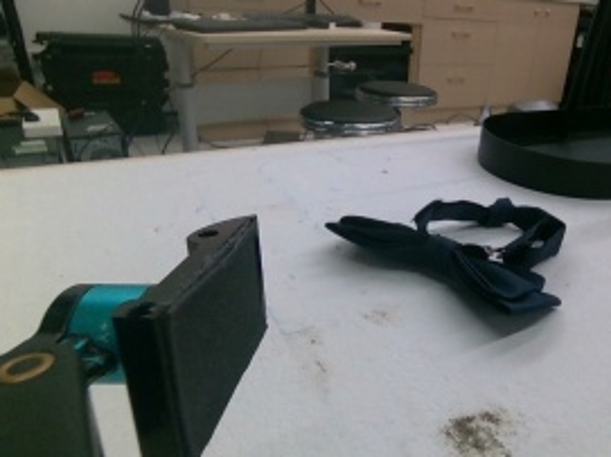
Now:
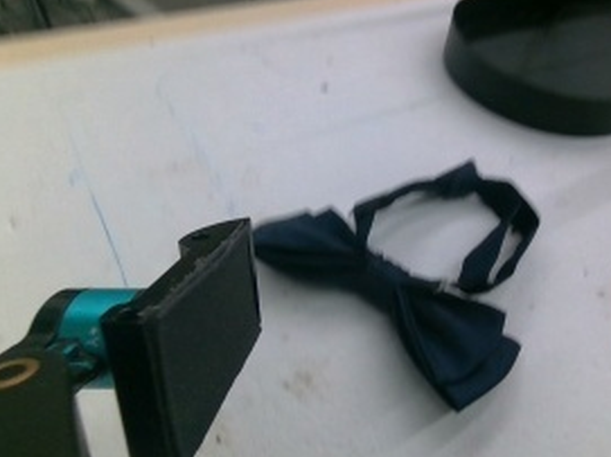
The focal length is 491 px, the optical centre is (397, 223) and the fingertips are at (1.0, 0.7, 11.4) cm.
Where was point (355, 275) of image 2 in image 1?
[418, 246]
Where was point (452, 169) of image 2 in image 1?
[491, 203]
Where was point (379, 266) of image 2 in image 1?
[439, 240]
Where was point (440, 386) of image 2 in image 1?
[497, 301]
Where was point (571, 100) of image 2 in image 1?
[582, 162]
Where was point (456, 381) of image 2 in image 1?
[510, 299]
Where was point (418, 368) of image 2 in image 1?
[476, 294]
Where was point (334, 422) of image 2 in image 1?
[407, 338]
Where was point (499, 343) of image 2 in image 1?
[541, 290]
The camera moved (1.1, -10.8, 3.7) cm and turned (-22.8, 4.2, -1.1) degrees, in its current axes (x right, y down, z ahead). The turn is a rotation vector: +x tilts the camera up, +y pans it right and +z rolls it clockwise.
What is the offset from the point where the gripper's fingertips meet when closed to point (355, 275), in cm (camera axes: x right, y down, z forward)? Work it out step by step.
Same point in image 1: (418, 246)
Lens distortion: small
Corrected for the turn = (418, 246) rotated by (22.8, -4.2, 1.1) degrees = (383, 43)
Shift in y = 43 - 275 = -232 px
Pixels from centre = 43 - 223 = -180 px
Depth = (focal length * move down - pixels from centre * move ahead) / shift = (491 * (-10.8) - (-180) * 3.7) / (-232) = (-5302.8 - (-666)) / (-232) = -4636.8 / (-232) = 20.0 cm
Right of the camera = (x - centre x) * depth / focal length = (355 - 397) * 20.0 / 491 = -1.7 cm
Down from the camera = (y - centre y) * depth / focal length = (275 - 223) * 20.0 / 491 = 2.1 cm
From the fingertips = (right, down, depth) - fingertips = (-1.7, 2.1, 20.0) - (1.0, 0.7, 11.4) = (-2.7, 1.4, 8.6) cm
Between the fingers? no
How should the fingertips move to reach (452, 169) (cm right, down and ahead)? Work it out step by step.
Same point in image 1: (491, 203)
Lens distortion: small
Corrected for the turn = (491, 203) rotated by (22.8, -4.2, 1.1) degrees = (464, -4)
Shift in y = -4 - 169 = -173 px
Pixels from centre = -4 - 223 = -227 px
Depth = (focal length * move down - pixels from centre * move ahead) / shift = (491 * (-10.8) - (-227) * 3.7) / (-173) = (-5302.8 - (-839.9)) / (-173) = -4462.9 / (-173) = 25.8 cm
Right of the camera = (x - centre x) * depth / focal length = (452 - 397) * 25.8 / 491 = 2.9 cm
Down from the camera = (y - centre y) * depth / focal length = (169 - 223) * 25.8 / 491 = -2.8 cm
From the fingertips = (right, down, depth) - fingertips = (2.9, -2.8, 25.8) - (1.0, 0.7, 11.4) = (1.9, -3.5, 14.4) cm
Between the fingers? no
